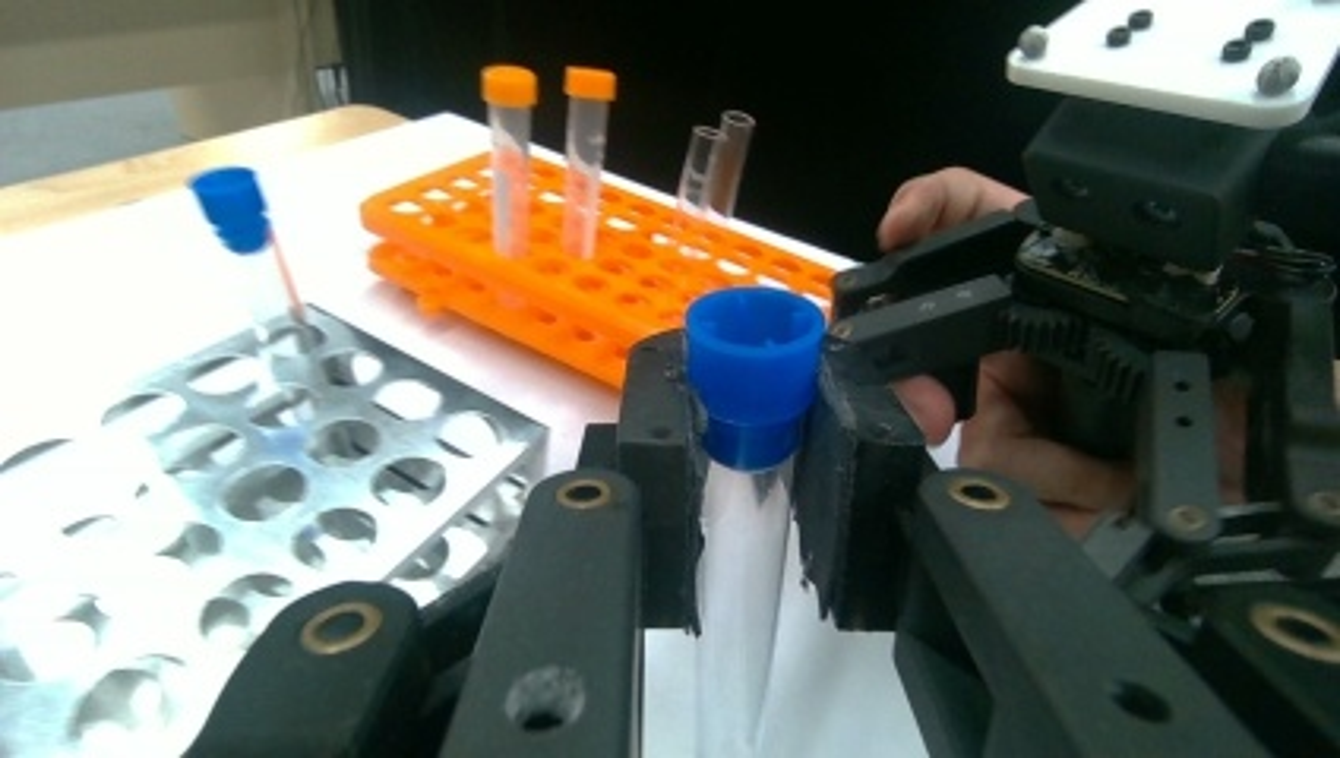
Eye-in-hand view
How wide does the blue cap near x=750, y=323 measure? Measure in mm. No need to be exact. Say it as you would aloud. Seventeen millimetres
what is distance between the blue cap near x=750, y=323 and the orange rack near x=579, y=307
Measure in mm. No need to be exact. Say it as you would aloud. Two hundred ten millimetres
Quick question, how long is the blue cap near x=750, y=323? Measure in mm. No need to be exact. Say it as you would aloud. Twenty-seven millimetres
